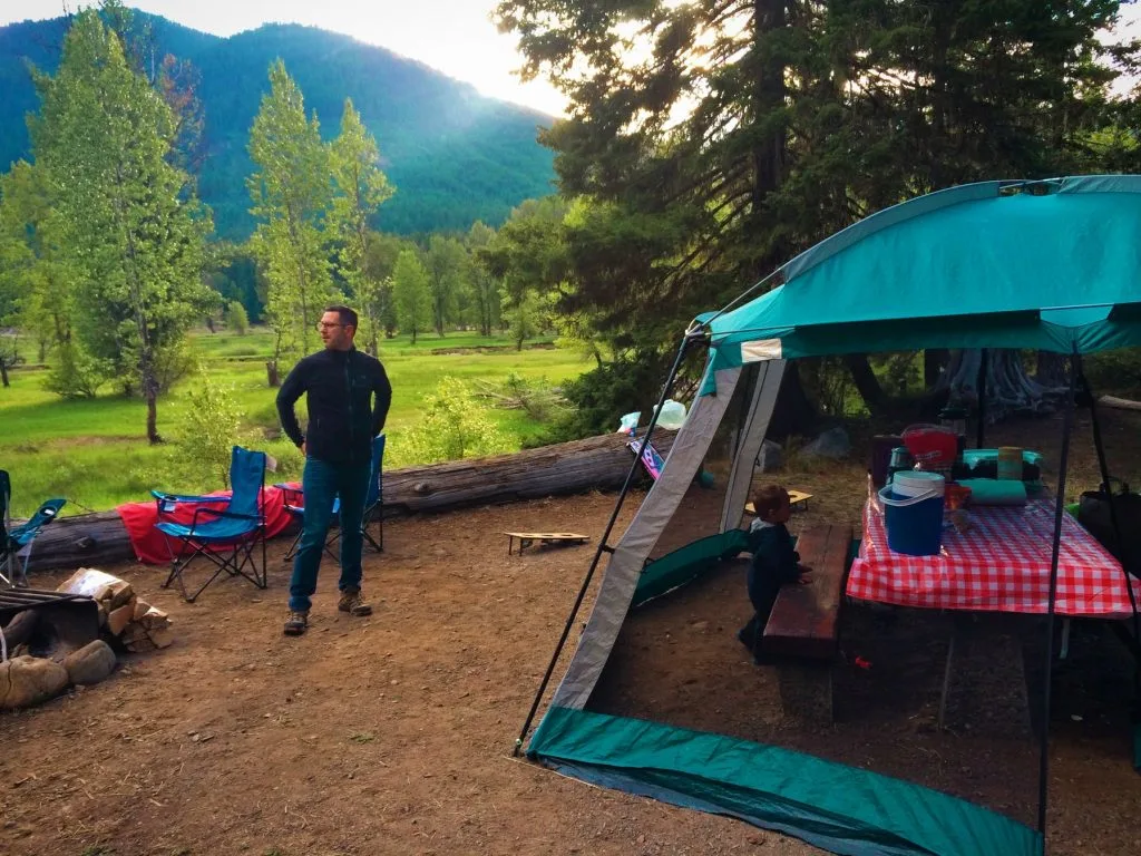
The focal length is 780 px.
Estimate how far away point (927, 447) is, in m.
4.090
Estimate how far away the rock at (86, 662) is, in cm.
390.5
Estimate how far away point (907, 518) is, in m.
3.045
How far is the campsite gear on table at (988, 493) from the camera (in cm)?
377.3
